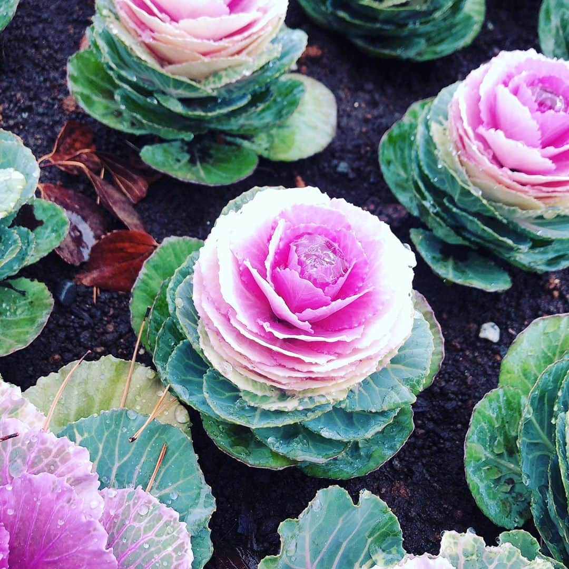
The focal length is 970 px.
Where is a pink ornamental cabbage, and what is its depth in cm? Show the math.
Pixel: (303, 293)
Opposite edges: (182, 300), (410, 291)
Size in the image = √((410 - 182)² + (300 - 291)²) = 228 px
Physical size ≈ 15.9 cm
Depth = focal length × physical size / size in the image = 970 × 15.9 / 228 = 67.6 cm
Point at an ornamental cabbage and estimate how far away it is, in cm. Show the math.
Pixel: (292, 333)
Opposite edges: (167, 239), (411, 421)
Size in the image = √((411 - 167)² + (421 - 239)²) = 304 px
Physical size ≈ 21.5 cm
Depth = focal length × physical size / size in the image = 970 × 21.5 / 304 = 68.6 cm
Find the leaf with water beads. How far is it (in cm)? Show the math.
Pixel: (104, 392)
Opposite edges: (27, 390), (175, 398)
Size in the image = √((175 - 27)² + (398 - 390)²) = 148 px
Physical size ≈ 11.8 cm
Depth = focal length × physical size / size in the image = 970 × 11.8 / 148 = 77.3 cm
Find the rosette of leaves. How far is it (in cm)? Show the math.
Pixel: (280, 411)
Opposite edges: (133, 315), (405, 439)
Size in the image = √((405 - 133)² + (439 - 315)²) = 299 px
Physical size ≈ 22.4 cm
Depth = focal length × physical size / size in the image = 970 × 22.4 / 299 = 72.7 cm
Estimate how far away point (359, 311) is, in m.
0.673
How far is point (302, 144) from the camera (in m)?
0.965
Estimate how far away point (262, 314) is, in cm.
67.0
